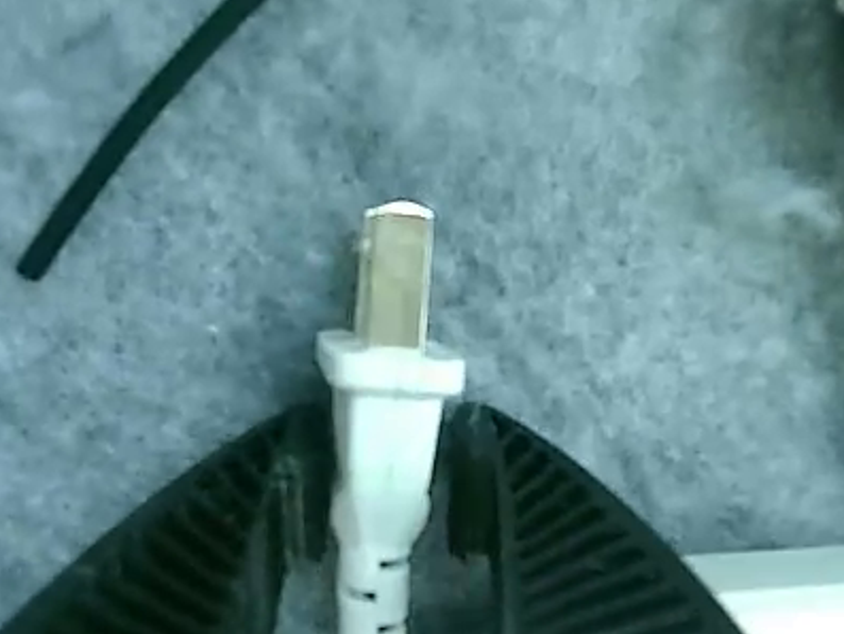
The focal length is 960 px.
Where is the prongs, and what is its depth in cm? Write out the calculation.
Location: (398, 267)
Edges: (389, 345), (398, 201)
Size in the image = sqrt((398 - 389)**2 + (345 - 201)**2) = 144 px
Actual size ~ 1.6 cm
Depth = focal length * actual size / size in the image = 960 * 1.6 / 144 = 10.7 cm
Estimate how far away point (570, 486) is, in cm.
10.3
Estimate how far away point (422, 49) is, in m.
0.116
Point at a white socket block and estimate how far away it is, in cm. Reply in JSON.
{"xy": [832, 628], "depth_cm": 10.6}
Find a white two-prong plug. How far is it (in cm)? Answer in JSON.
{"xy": [385, 479], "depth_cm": 10.6}
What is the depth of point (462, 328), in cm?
12.0
